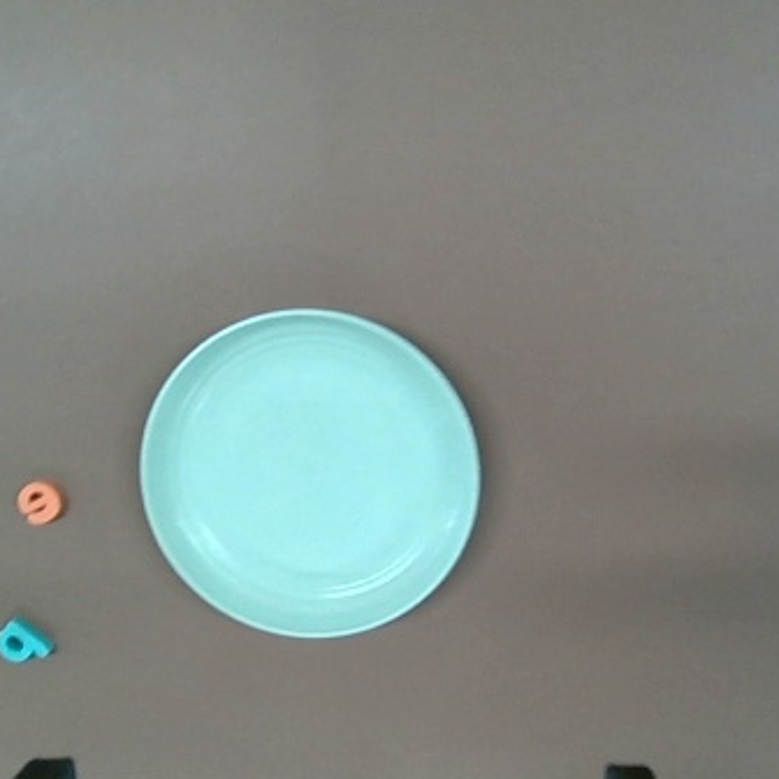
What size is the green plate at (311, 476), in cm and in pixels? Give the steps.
True span ≈ 20.1 cm
Edge pixels: (140, 474), (481, 474)
Span in pixels = 481 - 140 = 341 px
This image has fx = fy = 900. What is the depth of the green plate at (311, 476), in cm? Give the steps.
Distance from the camera = focal length * true span / span in pixels = 900 * 20.1 / 341 = 53.0 cm
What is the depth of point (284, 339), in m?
0.523
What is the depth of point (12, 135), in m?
0.514
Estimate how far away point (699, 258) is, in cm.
51.7
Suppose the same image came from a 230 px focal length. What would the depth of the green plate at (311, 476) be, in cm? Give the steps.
Distance from the camera = focal length * true span / span in pixels = 230 * 20.1 / 341 = 13.6 cm
